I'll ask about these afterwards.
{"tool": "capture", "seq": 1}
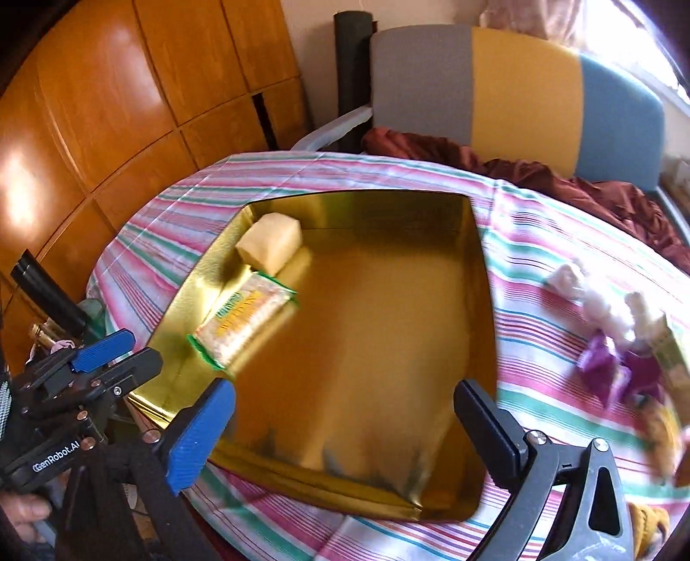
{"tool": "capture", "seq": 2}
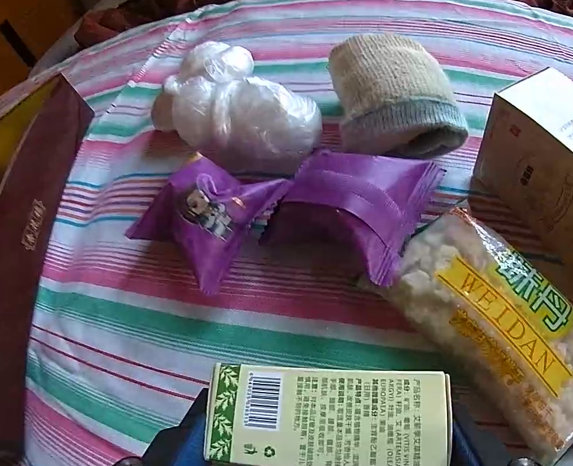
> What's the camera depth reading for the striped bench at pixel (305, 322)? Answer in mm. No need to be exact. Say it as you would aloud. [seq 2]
One hundred thirty-five millimetres.
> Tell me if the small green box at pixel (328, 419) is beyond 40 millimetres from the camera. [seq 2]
Yes.
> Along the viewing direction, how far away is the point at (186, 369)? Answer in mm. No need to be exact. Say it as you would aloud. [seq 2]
One hundred thirty-six millimetres.
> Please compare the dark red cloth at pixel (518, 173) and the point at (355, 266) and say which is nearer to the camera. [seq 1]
The point at (355, 266).
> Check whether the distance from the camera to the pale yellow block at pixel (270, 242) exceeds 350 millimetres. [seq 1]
No.
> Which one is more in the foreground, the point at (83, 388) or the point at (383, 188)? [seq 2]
The point at (383, 188).
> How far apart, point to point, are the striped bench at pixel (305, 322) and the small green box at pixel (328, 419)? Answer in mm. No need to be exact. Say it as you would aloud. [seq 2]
Fifty-five millimetres.
